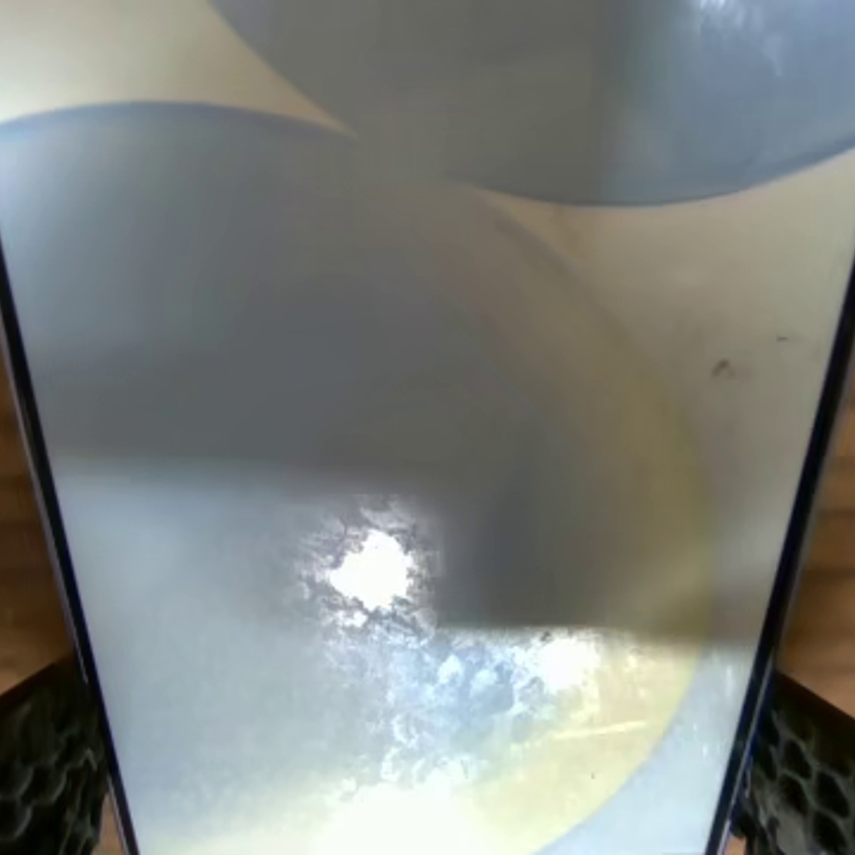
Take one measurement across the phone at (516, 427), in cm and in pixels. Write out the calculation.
True size ≈ 8.4 cm
Opposite edges: (22, 427), (832, 427)
Size in the image = 832 − 22 = 810 px
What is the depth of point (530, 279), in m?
0.071
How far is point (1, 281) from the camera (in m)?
0.074
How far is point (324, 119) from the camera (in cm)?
6.6
